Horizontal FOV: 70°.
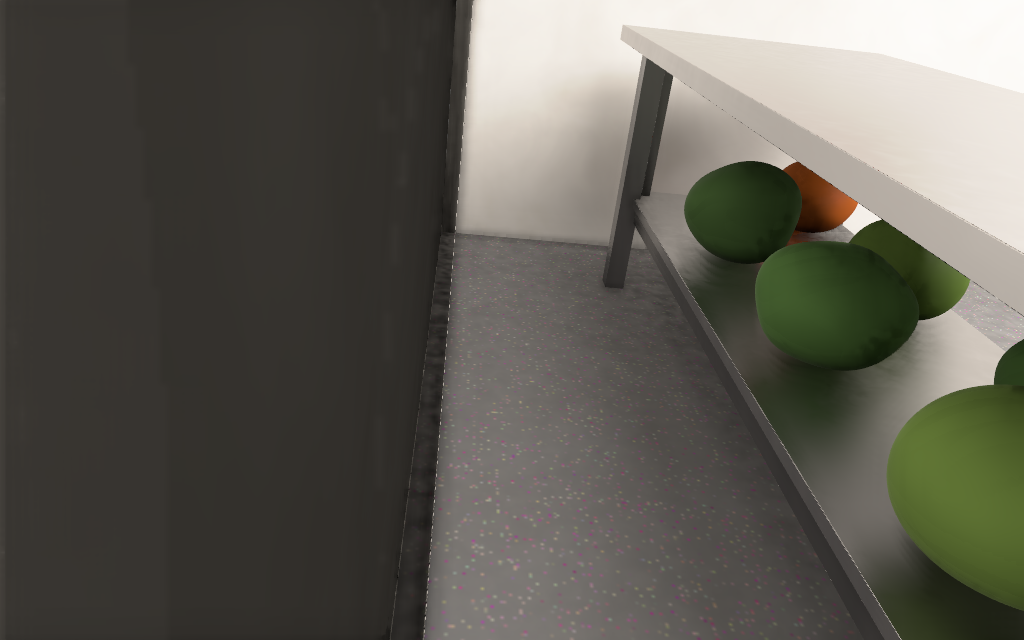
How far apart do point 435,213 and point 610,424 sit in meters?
0.767

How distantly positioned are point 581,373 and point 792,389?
2.483 ft

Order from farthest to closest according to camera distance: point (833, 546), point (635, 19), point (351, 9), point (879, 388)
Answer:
point (635, 19) > point (879, 388) > point (833, 546) > point (351, 9)

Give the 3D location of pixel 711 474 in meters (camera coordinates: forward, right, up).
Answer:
(1.809, 0.491, -0.380)

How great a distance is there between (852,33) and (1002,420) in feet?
7.547

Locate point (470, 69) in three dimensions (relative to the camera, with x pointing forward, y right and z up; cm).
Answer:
(280.1, -15.8, 95.4)

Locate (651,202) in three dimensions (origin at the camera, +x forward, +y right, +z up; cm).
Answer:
(259.5, 49.2, 41.5)

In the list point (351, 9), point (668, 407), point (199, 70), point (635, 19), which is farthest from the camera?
point (635, 19)

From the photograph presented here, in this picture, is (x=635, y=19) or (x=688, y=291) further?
(x=635, y=19)

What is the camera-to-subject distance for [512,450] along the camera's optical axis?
1.809 meters

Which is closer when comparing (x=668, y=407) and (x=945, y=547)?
(x=945, y=547)

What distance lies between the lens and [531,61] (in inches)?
110.13

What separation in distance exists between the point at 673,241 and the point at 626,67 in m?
0.926

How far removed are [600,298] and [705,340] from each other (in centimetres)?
87.5

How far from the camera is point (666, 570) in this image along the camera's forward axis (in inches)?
59.31

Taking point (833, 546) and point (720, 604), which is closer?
point (833, 546)

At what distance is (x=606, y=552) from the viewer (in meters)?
1.534

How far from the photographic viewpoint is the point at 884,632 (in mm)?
998

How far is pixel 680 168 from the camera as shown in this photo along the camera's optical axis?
3.013 metres

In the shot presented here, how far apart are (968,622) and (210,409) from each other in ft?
3.737

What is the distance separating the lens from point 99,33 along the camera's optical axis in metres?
0.120

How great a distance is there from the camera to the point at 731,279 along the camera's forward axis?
6.648 ft

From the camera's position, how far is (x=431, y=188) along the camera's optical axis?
5.374 feet
